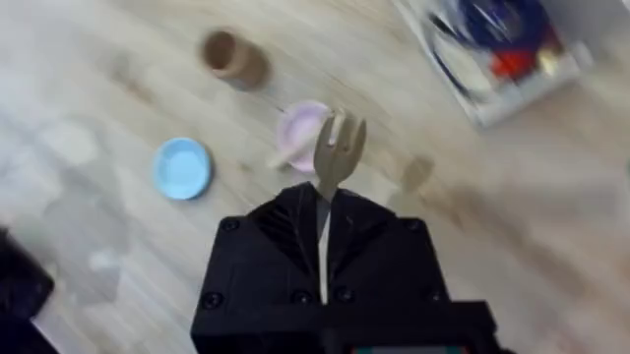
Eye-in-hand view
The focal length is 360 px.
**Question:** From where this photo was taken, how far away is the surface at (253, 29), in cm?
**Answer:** 45 cm

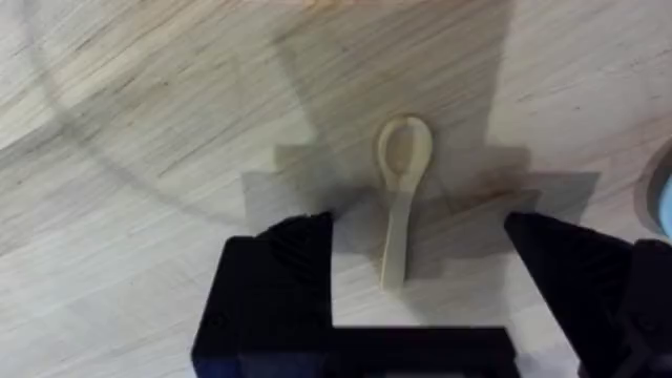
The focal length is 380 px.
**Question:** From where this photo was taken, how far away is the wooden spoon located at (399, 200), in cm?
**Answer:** 20 cm

